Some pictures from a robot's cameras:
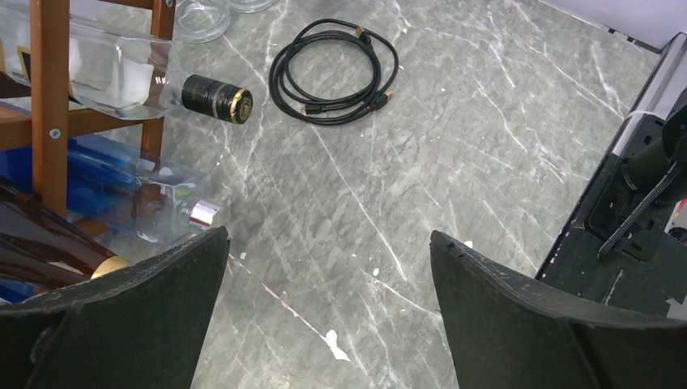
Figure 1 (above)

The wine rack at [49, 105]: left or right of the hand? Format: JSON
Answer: {"estimate": "left"}
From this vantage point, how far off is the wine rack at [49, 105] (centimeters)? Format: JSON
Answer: {"estimate_cm": 24.5}
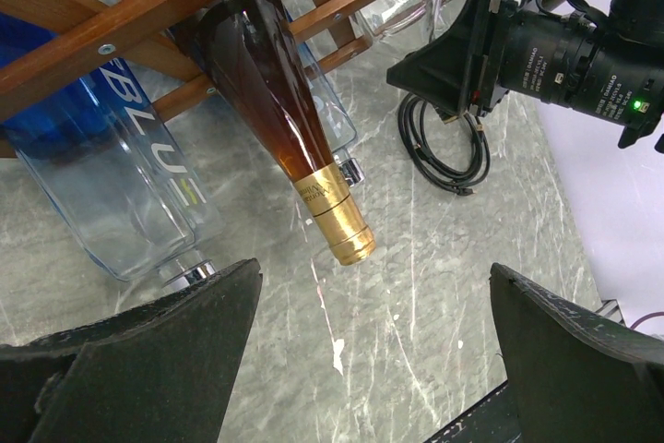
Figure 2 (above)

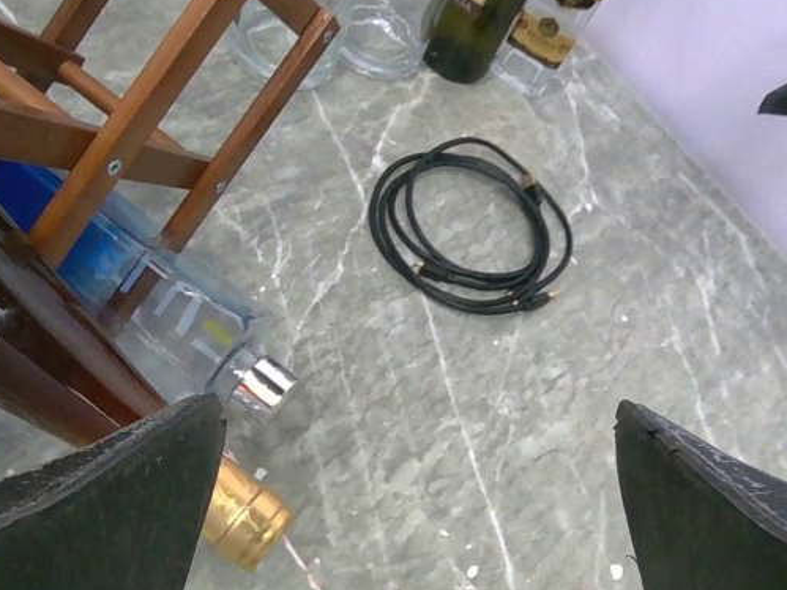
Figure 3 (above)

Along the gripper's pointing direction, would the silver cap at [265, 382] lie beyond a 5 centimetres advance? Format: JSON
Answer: {"estimate": true}
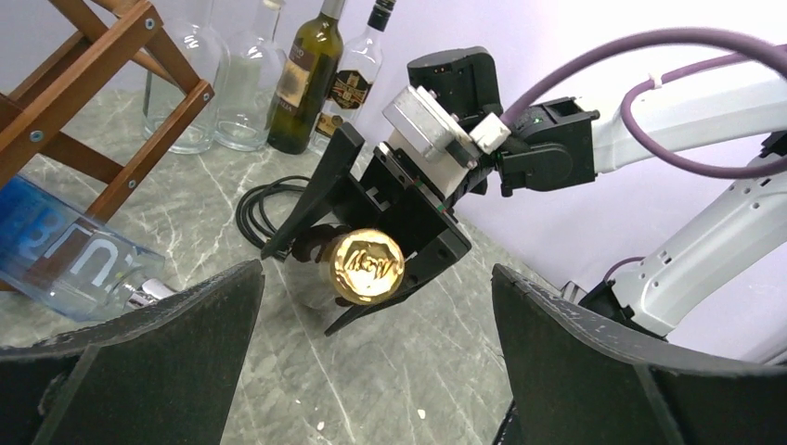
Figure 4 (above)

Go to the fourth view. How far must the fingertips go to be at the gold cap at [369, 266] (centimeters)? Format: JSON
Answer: {"estimate_cm": 0.3}
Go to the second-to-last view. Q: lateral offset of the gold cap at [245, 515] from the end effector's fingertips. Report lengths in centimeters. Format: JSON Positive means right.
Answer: {"right_cm": -6.6}
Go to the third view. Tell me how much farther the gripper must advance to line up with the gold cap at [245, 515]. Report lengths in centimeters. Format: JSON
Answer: {"estimate_cm": 2.3}
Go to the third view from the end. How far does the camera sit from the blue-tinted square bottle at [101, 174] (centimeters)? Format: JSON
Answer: {"estimate_cm": 21.8}
